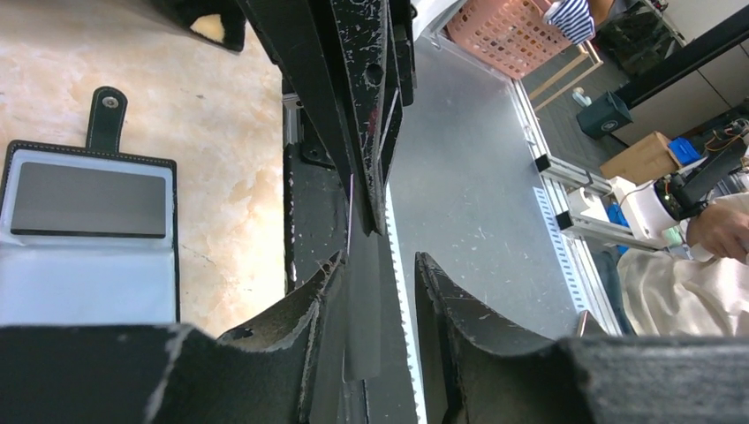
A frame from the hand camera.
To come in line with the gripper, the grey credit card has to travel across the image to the right.
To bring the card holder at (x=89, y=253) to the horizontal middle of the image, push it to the right.
